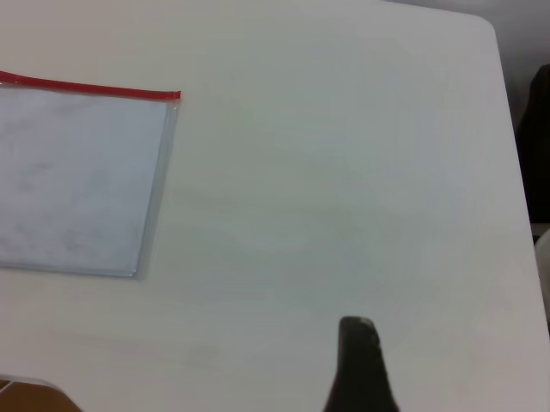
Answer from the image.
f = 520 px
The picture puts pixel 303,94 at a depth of 62.5 centimeters.
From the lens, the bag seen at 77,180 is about 53.8 centimeters away.
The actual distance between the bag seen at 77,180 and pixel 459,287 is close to 39.5 centimeters.
